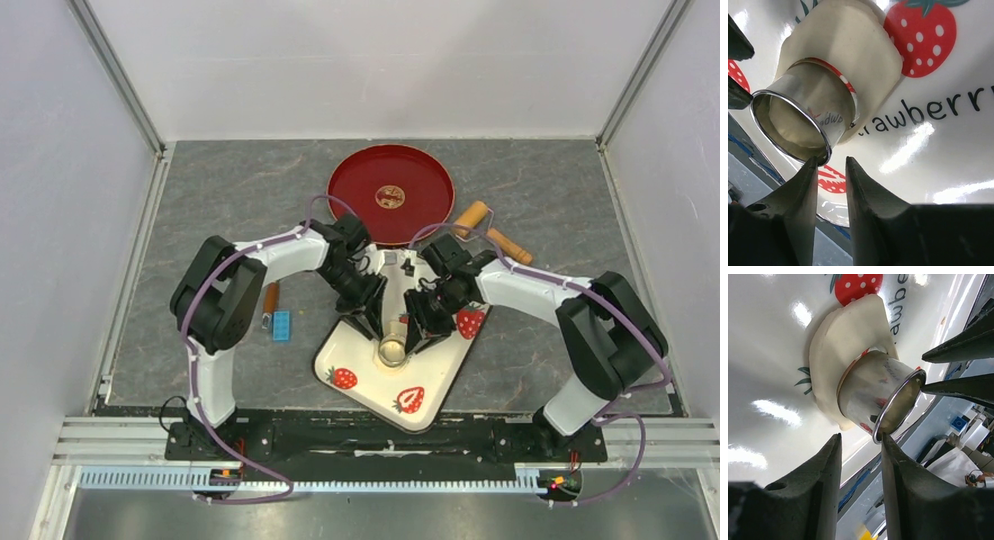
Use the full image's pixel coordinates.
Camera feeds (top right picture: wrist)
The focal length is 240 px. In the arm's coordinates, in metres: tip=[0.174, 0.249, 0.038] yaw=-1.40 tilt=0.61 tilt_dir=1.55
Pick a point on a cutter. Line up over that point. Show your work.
Cutter: at (819, 108)
Where the gripper would land: (853, 138)
Offset right in the image ≈ -0.011 m
Offset up in the image ≈ 0.033 m
Image right, in the arm's axes = (cos(yaw), sin(yaw)) = (cos(-1.40), sin(-1.40)) = (0.170, -0.985)
Image up, in the arm's axes = (-sin(yaw), cos(yaw)) = (0.985, 0.170)
Move = offset right × image right + offset up × image up = -0.011 × (0.170, -0.985) + 0.033 × (0.985, 0.170) = (0.031, 0.016) m
Target = tip + move = (0.174, 0.249) + (0.031, 0.016) = (0.205, 0.265) m
Distance to move = √(0.031² + 0.016²) = 0.035 m
Lined up to begin with (within 0.02 m)? 0.035 ≥ 0.02, so no
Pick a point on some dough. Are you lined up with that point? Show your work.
Dough: at (861, 50)
Where the gripper would land: (853, 138)
Offset right in the image ≈ 0.002 m
Offset up in the image ≈ 0.064 m
Image right, in the arm's axes = (cos(yaw), sin(yaw)) = (cos(-1.40), sin(-1.40)) = (0.170, -0.985)
Image up, in the arm's axes = (-sin(yaw), cos(yaw)) = (0.985, 0.170)
Move = offset right × image right + offset up × image up = 0.002 × (0.170, -0.985) + 0.064 × (0.985, 0.170) = (0.063, 0.009) m
Target = tip + move = (0.174, 0.249) + (0.063, 0.009) = (0.237, 0.258) m
Distance to move = √(0.063² + 0.009²) = 0.064 m
Lined up (within 0.02 m)? 0.064 ≥ 0.02, so no
